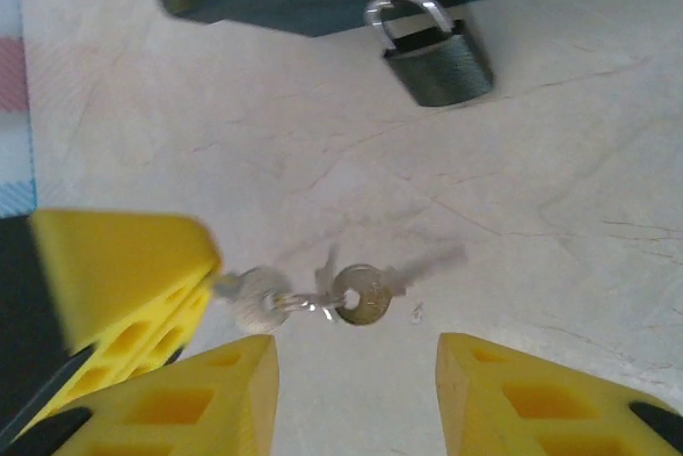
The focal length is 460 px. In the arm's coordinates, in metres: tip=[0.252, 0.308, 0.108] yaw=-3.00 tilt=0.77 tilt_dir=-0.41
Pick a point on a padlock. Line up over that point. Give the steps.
Padlock: pixel (440, 67)
Spot straight below the gripper: (523, 263)
Error right in the image ≈ -0.021 m
Error up in the image ≈ 0.070 m
Image right, in the arm's axes = (cos(yaw), sin(yaw)) = (cos(-3.00), sin(-3.00)) = (-0.990, -0.141)
Image up, in the arm's axes = (-sin(yaw), cos(yaw)) = (0.141, -0.990)
Move = error right · image right + error up · image up = -0.021 · (-0.990, -0.141) + 0.070 · (0.141, -0.990) = (0.031, -0.066) m
Target = tip + move = (0.252, 0.308) + (0.031, -0.066) = (0.283, 0.242) m
Distance to move = √(0.031² + (-0.066)²) = 0.073 m
Already lined up (within 0.02 m)? 0.073 ≥ 0.02, so no
